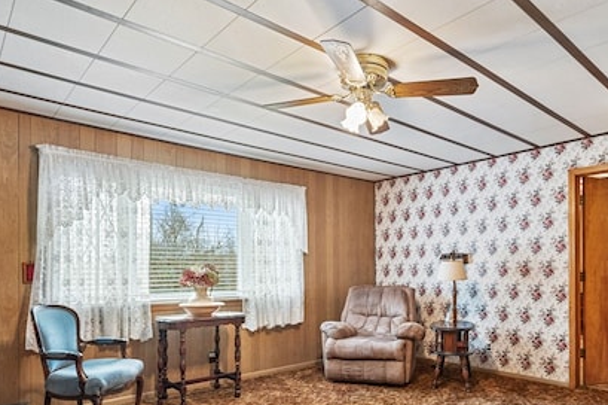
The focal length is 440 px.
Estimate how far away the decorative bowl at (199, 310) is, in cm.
396.9
